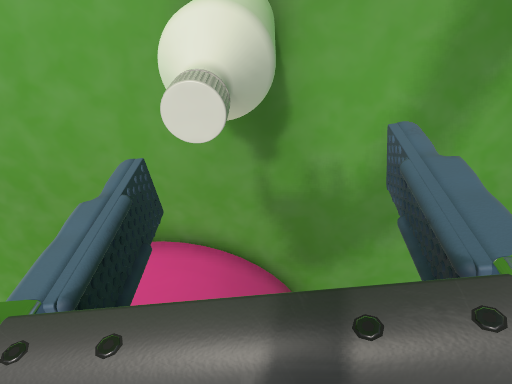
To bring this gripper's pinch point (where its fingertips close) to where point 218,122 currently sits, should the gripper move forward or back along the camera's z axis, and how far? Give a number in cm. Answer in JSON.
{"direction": "forward", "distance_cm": 5.0}

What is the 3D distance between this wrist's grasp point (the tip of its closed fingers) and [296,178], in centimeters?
39.6

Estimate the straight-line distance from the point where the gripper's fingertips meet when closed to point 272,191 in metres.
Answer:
0.406

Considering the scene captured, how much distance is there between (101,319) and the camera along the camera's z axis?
2.73 inches

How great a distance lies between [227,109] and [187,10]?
0.334 feet

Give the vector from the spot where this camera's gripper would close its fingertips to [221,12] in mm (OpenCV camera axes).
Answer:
(-27, -112, 98)

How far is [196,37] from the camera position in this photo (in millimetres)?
241

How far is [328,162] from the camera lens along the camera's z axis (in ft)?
1.736

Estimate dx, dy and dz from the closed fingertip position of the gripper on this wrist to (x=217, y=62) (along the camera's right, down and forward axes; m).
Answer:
(-0.028, -0.071, 0.078)

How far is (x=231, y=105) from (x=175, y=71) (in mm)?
42

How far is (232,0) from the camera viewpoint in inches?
10.49

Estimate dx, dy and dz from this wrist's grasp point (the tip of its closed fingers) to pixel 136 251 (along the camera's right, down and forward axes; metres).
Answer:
(-0.047, 0.030, -0.019)

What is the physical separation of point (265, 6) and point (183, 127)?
0.211 m

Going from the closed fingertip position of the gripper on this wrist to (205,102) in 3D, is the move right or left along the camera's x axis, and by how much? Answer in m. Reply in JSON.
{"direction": "left", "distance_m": 0.031}

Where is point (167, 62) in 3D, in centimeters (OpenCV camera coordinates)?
(-6.0, -8.8, 25.6)

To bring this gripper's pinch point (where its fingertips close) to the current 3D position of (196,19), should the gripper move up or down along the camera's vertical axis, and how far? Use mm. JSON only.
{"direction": "up", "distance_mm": 106}

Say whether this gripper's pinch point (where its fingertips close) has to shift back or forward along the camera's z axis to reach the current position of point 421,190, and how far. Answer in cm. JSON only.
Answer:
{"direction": "back", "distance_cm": 5.0}

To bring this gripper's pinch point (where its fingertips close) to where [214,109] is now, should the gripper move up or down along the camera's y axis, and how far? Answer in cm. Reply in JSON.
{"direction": "up", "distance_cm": 3.5}

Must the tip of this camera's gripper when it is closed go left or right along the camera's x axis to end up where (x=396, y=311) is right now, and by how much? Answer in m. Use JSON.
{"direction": "right", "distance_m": 0.018}

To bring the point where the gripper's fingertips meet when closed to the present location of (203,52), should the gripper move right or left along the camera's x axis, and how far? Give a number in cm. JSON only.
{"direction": "left", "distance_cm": 3.7}
